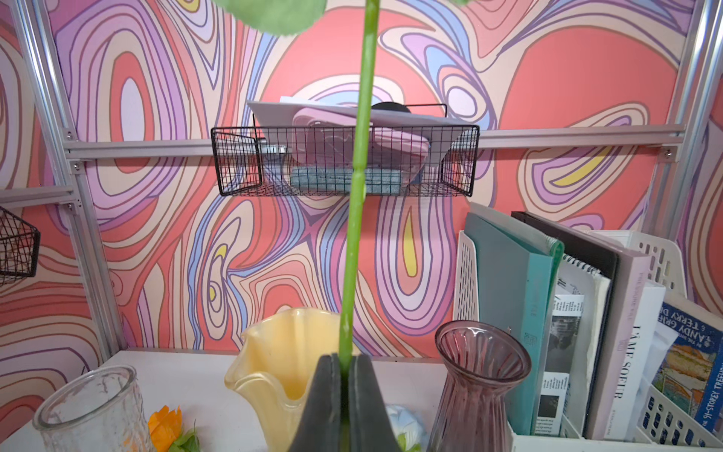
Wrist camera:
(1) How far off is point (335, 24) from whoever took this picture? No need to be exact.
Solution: The distance from the camera to point (335, 24) is 0.49 metres.
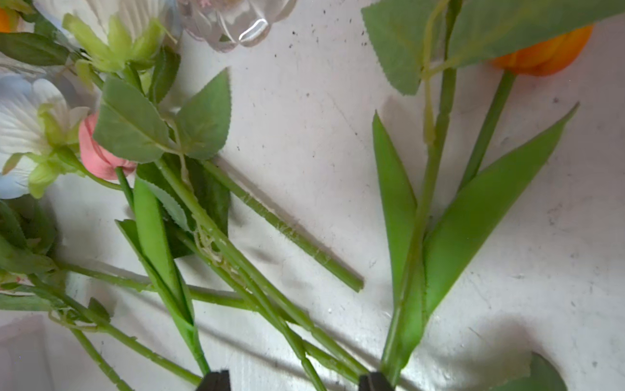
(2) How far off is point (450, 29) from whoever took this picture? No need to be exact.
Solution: The distance from the camera to point (450, 29) is 0.12 metres.
